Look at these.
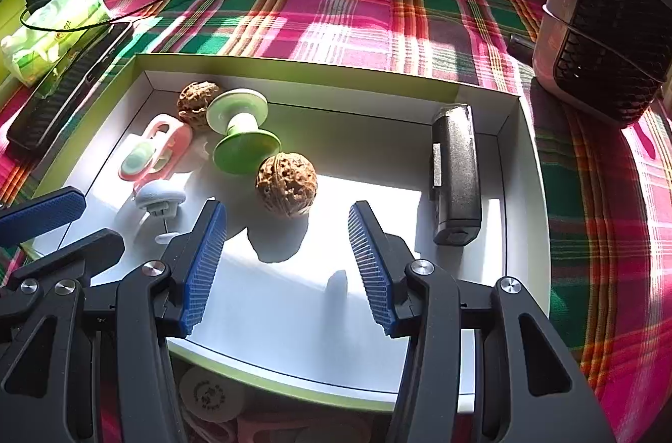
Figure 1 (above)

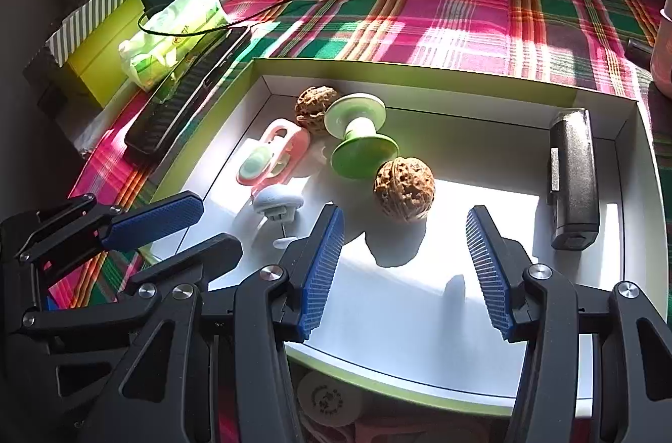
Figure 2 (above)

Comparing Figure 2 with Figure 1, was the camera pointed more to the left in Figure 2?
yes

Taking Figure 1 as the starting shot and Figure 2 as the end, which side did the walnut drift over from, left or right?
left

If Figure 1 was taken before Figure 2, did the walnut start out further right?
no

